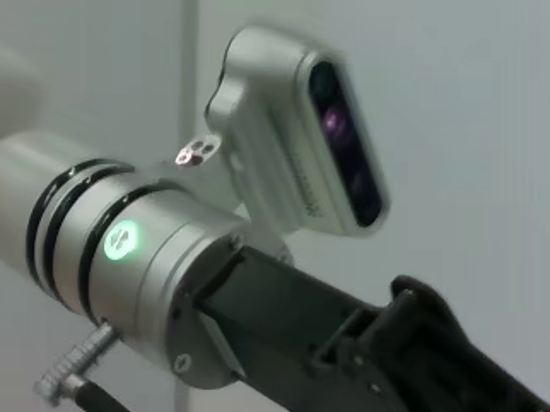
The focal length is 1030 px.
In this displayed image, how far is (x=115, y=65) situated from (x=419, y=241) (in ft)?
1.99

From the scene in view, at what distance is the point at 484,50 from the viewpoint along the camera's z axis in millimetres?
713

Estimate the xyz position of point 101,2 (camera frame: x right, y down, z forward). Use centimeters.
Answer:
(-21.3, -25.0, 126.6)

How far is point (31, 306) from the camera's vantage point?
3.948ft

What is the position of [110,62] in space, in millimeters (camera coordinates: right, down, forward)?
(-203, -177, 1269)

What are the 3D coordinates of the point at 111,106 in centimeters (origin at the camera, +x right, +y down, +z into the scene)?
(-20.1, -12.2, 127.0)

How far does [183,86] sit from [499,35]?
648 millimetres

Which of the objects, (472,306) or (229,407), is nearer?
(472,306)

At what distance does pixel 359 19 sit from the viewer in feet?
2.88

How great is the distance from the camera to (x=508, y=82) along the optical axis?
68.9 centimetres

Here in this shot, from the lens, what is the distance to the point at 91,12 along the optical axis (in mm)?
1261

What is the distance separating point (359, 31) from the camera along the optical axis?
2.880ft

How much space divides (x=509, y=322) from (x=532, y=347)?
27 mm

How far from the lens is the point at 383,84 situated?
83.8 cm

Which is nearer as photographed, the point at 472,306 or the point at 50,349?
the point at 472,306

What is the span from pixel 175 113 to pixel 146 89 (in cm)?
4.7

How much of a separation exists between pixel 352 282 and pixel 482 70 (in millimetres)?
244

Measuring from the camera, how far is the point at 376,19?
85.0 cm

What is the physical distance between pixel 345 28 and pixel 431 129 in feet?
0.55

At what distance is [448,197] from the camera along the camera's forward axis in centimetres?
75.2
